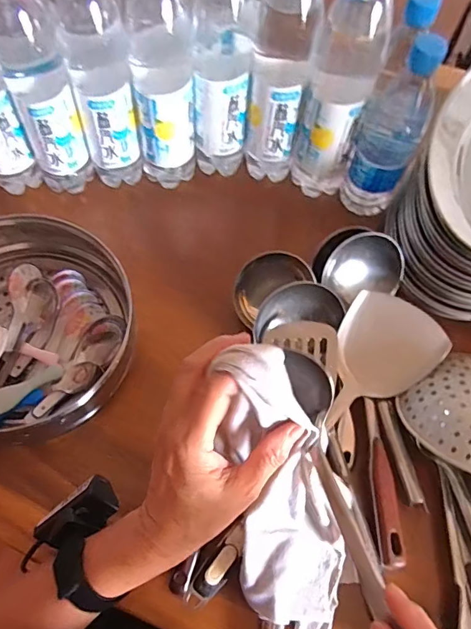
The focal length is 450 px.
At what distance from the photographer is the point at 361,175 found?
22.74 inches

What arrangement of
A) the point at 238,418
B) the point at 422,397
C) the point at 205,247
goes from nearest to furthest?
the point at 238,418 → the point at 422,397 → the point at 205,247

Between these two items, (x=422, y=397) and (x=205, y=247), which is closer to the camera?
(x=422, y=397)

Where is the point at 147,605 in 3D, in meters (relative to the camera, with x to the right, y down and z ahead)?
(-0.078, 0.260, 0.356)

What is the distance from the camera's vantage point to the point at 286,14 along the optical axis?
50.7 centimetres

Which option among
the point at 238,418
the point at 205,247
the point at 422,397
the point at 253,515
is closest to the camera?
the point at 238,418

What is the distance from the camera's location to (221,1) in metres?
0.51

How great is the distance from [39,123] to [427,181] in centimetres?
41.6

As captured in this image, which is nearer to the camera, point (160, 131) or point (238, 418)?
point (238, 418)

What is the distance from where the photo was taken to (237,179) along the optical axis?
0.66m

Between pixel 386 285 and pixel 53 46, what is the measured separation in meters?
0.41

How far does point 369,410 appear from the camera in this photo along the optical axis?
0.46m

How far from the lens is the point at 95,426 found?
45.6 cm

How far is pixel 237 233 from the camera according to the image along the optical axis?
698 millimetres

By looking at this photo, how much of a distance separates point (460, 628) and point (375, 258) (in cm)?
36.6

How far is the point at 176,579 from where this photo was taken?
368mm

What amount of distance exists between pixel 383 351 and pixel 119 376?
27.0 centimetres

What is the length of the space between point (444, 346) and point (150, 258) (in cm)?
34.7

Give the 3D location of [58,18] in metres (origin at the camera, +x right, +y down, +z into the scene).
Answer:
(-0.171, -0.269, 0.486)

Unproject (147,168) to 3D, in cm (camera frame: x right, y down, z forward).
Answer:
(-11.5, -17.4, 61.8)

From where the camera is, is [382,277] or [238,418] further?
[382,277]

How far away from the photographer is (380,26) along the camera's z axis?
488mm

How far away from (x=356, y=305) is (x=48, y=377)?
0.33m
